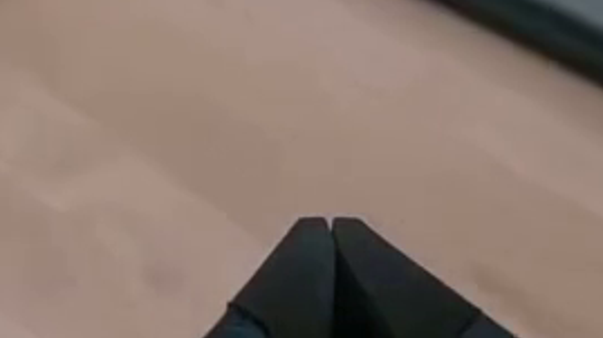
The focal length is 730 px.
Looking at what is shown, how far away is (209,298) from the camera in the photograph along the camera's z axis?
32.5cm

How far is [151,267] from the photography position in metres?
0.332

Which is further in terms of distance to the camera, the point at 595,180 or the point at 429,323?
the point at 595,180

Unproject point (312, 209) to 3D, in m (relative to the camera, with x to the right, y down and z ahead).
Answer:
(0.005, 0.019, 0.342)

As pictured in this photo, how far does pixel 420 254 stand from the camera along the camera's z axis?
1.086 feet

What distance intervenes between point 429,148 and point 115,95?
6.37 inches

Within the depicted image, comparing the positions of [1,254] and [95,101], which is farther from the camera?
[95,101]

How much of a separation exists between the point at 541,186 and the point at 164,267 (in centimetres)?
17.8

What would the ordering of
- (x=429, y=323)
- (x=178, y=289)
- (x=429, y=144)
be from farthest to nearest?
(x=429, y=144) → (x=178, y=289) → (x=429, y=323)

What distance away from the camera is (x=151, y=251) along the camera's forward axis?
0.335 metres

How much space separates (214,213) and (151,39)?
10.9 cm

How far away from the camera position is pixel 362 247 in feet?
0.309

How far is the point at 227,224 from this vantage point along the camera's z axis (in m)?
0.339

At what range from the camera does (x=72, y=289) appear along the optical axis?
32.8cm

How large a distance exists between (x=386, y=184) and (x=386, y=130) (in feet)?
0.095

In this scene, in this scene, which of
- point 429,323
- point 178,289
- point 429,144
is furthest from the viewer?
point 429,144

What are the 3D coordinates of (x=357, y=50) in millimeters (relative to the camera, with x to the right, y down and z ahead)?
(29, -62, 379)

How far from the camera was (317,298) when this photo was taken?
0.078 m

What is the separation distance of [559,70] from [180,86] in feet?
0.633

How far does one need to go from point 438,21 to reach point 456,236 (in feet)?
0.393

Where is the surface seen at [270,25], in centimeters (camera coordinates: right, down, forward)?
(-1.7, -7.8, 38.8)

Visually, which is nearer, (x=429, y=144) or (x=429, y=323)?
(x=429, y=323)

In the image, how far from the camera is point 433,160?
0.351 metres
